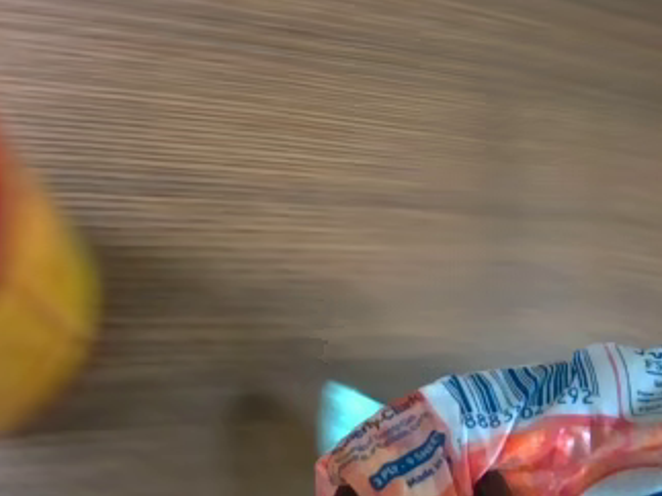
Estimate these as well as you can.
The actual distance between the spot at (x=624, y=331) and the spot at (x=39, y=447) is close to 0.21 meters.
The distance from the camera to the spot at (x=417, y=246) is 0.24 meters.
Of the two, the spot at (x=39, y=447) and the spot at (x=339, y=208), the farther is the spot at (x=339, y=208).
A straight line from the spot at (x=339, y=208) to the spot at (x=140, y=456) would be 0.10 meters long.
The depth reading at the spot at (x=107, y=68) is 0.22 meters.
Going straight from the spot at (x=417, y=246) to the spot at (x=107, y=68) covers 0.12 meters.
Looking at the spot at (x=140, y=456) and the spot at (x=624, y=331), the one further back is the spot at (x=624, y=331).
